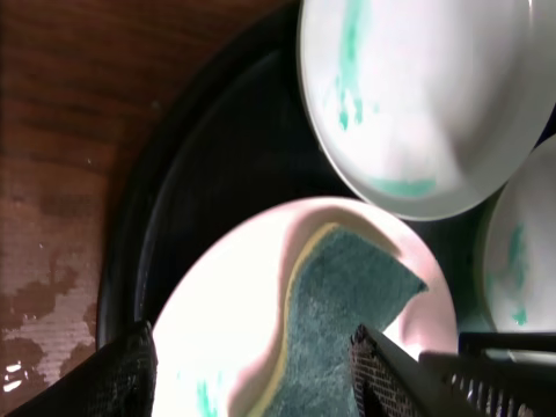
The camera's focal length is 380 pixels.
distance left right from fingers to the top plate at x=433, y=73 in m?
0.103 m right
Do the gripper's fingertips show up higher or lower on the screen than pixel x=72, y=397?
higher
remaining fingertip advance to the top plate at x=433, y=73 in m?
approx. 0.155 m
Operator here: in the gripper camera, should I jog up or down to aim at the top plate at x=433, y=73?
up
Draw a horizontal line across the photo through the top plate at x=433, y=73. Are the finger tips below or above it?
below
